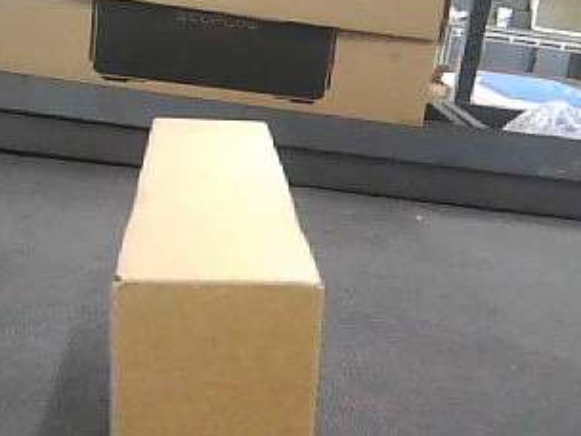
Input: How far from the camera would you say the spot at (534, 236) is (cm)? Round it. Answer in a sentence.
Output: The spot at (534, 236) lies at roughly 94 centimetres from the camera.
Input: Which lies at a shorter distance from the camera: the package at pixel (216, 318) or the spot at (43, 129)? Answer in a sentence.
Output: The package at pixel (216, 318) and the spot at (43, 129) differ in depth, and the closer of them is the package at pixel (216, 318).
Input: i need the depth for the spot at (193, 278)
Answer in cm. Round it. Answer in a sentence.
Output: Seen from the camera, the spot at (193, 278) lies at a depth of 26 centimetres.
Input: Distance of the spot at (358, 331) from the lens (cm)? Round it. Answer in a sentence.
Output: The estimated depth of the spot at (358, 331) from the camera is 63 centimetres.
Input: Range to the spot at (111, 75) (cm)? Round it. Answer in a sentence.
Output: The camera is separated from the spot at (111, 75) by 97 centimetres.
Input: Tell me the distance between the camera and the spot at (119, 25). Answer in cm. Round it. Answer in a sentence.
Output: The depth of the spot at (119, 25) is 95 centimetres.
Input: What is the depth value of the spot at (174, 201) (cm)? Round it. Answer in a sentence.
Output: Measured from the camera, the spot at (174, 201) is 31 centimetres away.
